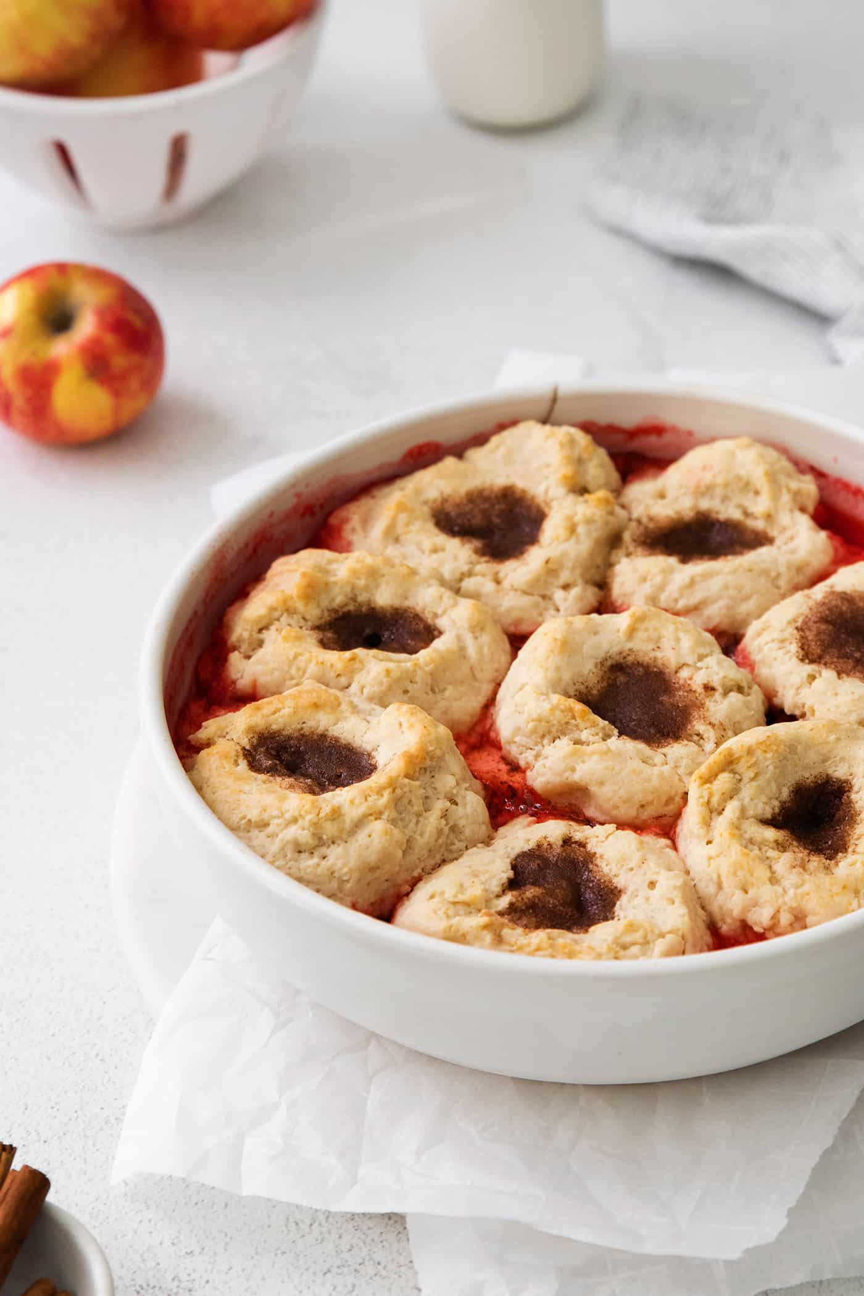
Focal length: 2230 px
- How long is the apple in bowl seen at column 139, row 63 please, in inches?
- The overall length of the apple in bowl seen at column 139, row 63 works out to 2.7 in.
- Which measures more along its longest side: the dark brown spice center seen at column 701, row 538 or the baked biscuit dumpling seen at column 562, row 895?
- In reality, between the dark brown spice center seen at column 701, row 538 and the baked biscuit dumpling seen at column 562, row 895, the bigger object is the baked biscuit dumpling.
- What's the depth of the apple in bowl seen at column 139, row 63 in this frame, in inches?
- In this image, the depth of the apple in bowl seen at column 139, row 63 is roughly 38.3 in.
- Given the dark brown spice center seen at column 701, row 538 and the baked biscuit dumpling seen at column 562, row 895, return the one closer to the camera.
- Weighing the dark brown spice center seen at column 701, row 538 against the baked biscuit dumpling seen at column 562, row 895 for camera distance, the nearer is the baked biscuit dumpling.
